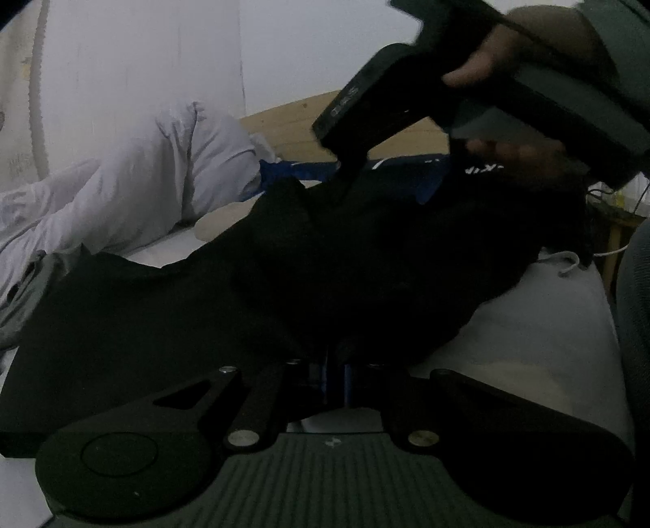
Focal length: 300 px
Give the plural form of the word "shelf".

The plural of "shelf" is "shelves".

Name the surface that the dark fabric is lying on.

A bed with white bedding

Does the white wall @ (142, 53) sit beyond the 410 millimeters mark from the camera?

yes

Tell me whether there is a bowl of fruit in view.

No, there is no bowl of fruit in view.

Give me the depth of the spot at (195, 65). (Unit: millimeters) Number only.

1058

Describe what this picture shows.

A dim view from a gripper shows dark fabric spread over a bed with white bedding, while a hand at the upper right holds a black device.

